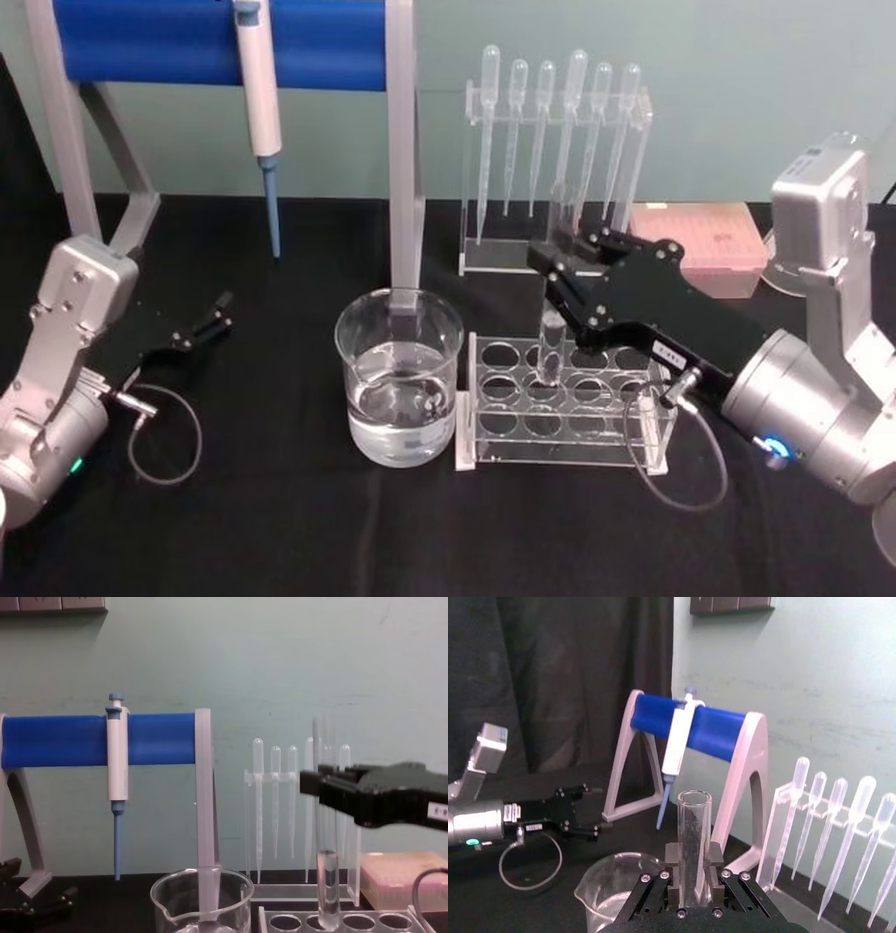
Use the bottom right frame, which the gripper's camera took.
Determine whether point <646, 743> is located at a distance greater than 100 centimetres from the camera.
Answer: No.
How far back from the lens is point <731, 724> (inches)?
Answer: 15 inches.
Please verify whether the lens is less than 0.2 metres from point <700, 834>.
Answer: Yes.
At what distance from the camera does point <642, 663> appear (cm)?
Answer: 89 centimetres.
